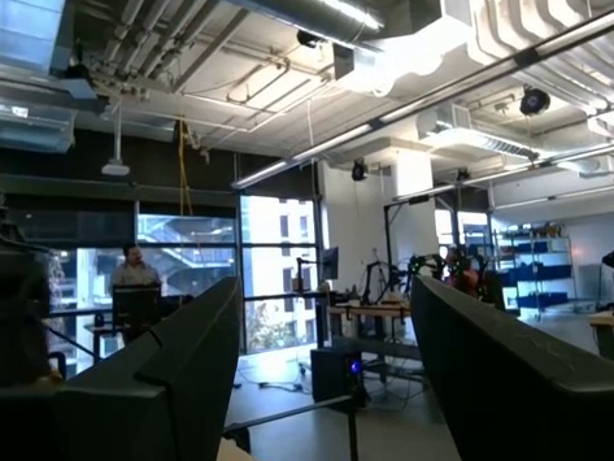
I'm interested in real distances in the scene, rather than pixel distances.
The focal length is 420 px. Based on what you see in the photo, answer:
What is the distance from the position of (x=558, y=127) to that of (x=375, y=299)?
101.90 inches

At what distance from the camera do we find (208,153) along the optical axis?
4.612 meters

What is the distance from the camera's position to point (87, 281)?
12.394 feet

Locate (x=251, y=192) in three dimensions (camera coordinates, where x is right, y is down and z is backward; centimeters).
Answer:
(-63.7, -42.9, -479.8)

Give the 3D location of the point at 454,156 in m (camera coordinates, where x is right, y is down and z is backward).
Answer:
(1.656, -0.831, -4.776)

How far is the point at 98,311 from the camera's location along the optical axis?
12.191 feet

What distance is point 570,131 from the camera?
4.341 meters

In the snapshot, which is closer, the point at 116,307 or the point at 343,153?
the point at 116,307

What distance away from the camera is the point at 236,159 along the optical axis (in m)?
4.785

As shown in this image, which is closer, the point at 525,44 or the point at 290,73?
the point at 525,44

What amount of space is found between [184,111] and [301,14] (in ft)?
6.624

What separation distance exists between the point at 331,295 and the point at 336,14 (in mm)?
2716

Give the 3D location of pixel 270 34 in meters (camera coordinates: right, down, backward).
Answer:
(-0.255, -1.371, -2.937)

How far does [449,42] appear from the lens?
236.8 centimetres

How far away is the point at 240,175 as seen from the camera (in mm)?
4771

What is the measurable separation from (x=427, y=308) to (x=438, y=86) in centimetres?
379.2

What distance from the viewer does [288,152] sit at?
4.811 m

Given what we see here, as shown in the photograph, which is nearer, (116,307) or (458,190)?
(116,307)

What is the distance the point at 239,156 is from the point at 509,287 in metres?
3.240

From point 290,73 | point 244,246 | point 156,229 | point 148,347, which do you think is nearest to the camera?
point 148,347

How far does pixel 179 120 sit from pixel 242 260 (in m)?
1.627

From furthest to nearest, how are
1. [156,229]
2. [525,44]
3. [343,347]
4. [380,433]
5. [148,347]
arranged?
[156,229] > [343,347] > [380,433] > [525,44] > [148,347]

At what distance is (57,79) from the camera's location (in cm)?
275.2
